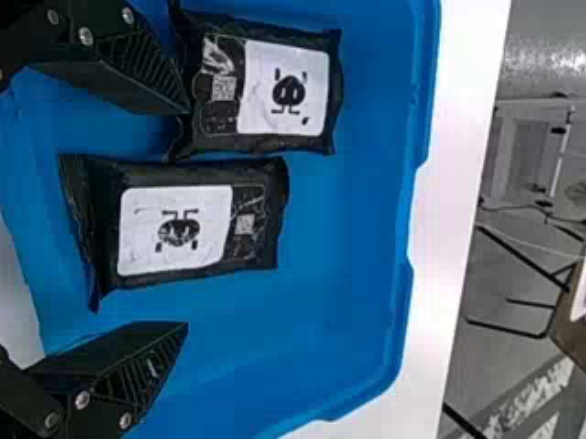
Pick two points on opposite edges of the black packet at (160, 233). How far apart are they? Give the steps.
Actual size ≈ 12.4 cm
Edges: (77, 233), (279, 233)
Size in pixels = 279 - 77 = 202 px
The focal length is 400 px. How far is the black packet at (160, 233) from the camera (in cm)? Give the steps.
Distance = focal length · actual size / size in pixels = 400 · 12.4 / 202 = 24.6 cm
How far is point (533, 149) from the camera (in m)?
1.985
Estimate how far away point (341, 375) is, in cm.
34.1
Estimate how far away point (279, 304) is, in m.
0.339
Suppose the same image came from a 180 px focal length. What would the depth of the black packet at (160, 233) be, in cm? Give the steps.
Distance = focal length · actual size / size in pixels = 180 · 12.4 / 202 = 11.0 cm
